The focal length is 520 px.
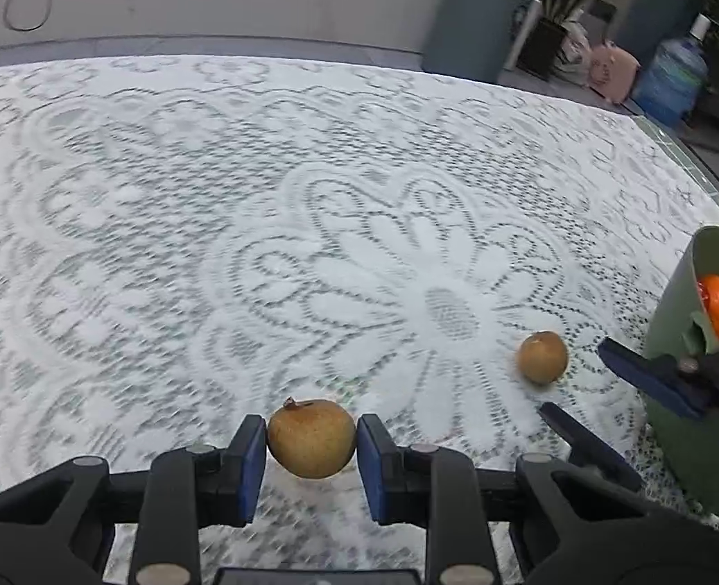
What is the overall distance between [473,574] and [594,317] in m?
0.277

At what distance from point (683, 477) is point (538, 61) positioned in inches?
74.63

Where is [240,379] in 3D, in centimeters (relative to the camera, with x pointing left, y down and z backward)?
(4.9, 3.6, -21.0)

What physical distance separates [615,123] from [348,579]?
63.9cm

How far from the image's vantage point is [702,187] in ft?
1.794

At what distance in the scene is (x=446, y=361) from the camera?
0.808 ft

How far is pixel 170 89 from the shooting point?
1.110 feet

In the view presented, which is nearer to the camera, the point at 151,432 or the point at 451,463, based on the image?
the point at 451,463

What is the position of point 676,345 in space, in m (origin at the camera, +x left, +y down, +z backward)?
(-0.157, 0.025, -0.220)

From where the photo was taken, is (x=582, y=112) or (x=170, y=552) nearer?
(x=170, y=552)

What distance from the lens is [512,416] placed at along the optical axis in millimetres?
237

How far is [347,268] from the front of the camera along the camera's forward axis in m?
0.269

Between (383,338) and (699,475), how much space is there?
0.596 ft

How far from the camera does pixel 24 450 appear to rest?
0.160 meters

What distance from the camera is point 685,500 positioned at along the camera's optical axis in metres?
0.231

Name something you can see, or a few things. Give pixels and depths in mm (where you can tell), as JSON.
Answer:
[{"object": "loose fruit", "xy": [543, 357], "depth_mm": 241}, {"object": "lace-covered desk", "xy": [37, 272]}, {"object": "held fruit", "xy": [313, 438], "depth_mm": 140}]

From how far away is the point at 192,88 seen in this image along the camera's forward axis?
1.137ft

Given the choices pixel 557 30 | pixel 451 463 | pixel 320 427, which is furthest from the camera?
pixel 557 30
